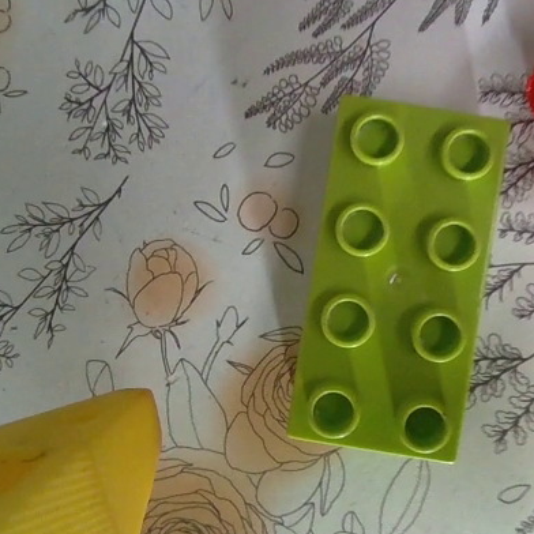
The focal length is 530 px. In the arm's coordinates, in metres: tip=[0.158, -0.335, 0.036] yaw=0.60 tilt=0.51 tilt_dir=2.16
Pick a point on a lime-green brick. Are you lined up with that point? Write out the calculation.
Lime-green brick: pixel (395, 275)
Spot straight below the gripper: (353, 406)
Gap right in the image ≈ 0.008 m
Gap up in the image ≈ 0.024 m
Image right, in the arm's axes = (cos(yaw), sin(yaw)) = (cos(0.60), sin(0.60)) = (0.825, 0.565)
Image up, in the arm's axes = (-sin(yaw), cos(yaw)) = (-0.565, 0.825)
Move = gap right × image right + gap up × image up = 0.008 × (0.825, 0.565) + 0.024 × (-0.565, 0.825) = (-0.007, 0.024) m
New position = tip + move = (0.158, -0.335) + (-0.007, 0.024) = (0.151, -0.311) m
Length of the move = √((-0.007)² + 0.024²) = 0.025 m
Lined up (within 0.02 m)? 0.025 ≥ 0.02, so no
